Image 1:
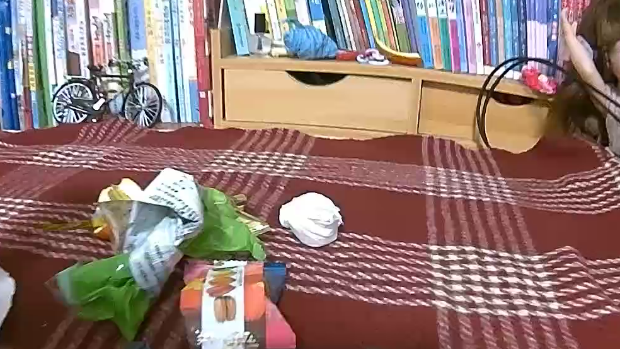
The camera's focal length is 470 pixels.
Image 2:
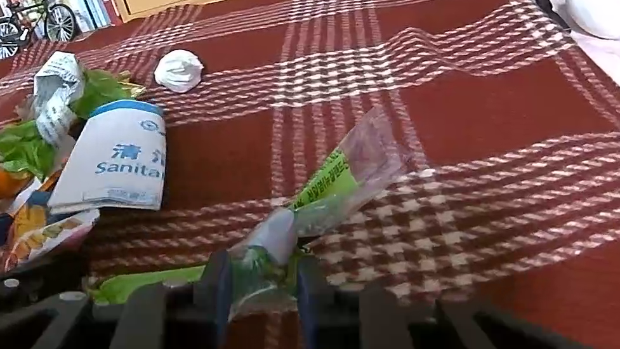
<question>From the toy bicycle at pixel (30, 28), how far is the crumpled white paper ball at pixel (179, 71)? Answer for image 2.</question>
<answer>17.7 inches</answer>
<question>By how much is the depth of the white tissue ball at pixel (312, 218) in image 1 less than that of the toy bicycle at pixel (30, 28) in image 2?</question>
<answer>14.3 inches</answer>
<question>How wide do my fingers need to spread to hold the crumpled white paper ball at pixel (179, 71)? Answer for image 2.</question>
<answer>1.5 inches</answer>
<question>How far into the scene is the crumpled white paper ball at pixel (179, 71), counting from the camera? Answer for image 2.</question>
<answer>14.1 inches</answer>
